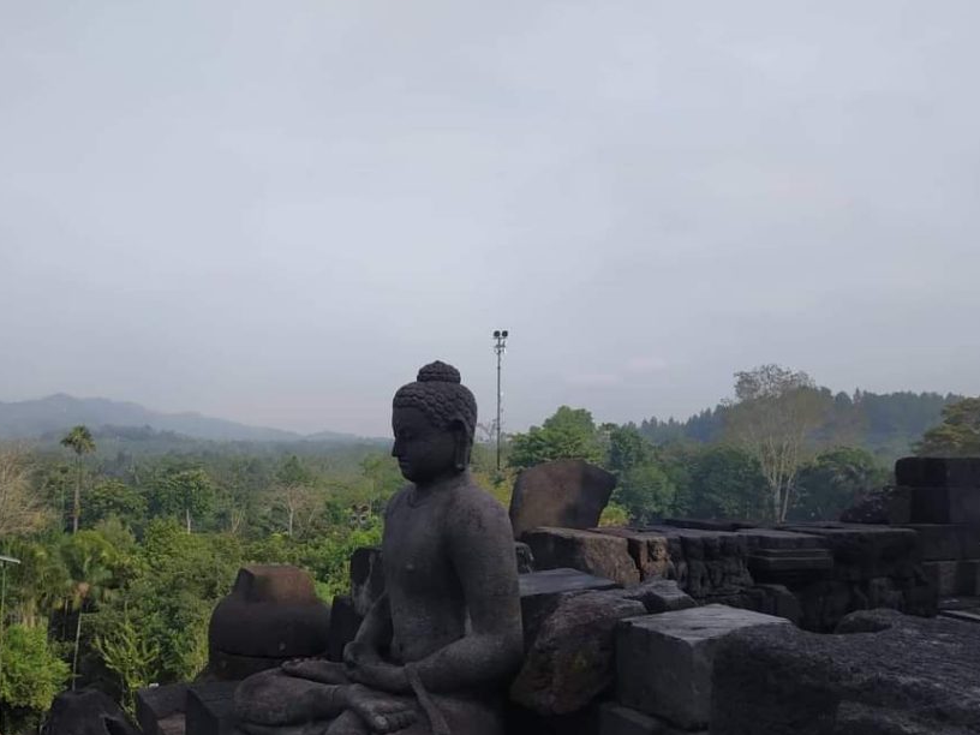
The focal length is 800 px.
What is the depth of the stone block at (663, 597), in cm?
285.7
